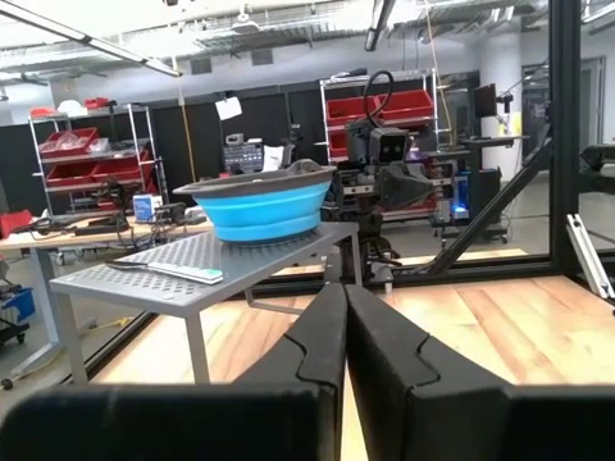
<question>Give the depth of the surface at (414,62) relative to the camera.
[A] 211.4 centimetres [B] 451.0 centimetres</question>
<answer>[B]</answer>
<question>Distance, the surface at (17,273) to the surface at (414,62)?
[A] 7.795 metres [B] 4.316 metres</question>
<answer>[B]</answer>
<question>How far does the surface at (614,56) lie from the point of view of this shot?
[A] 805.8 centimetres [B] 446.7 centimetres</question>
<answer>[B]</answer>
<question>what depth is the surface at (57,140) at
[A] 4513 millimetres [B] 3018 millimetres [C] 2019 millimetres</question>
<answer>[A]</answer>
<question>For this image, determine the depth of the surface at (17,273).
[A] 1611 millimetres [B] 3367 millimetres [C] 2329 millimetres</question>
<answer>[B]</answer>
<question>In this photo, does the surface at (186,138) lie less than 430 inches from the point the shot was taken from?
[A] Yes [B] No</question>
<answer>[A]</answer>
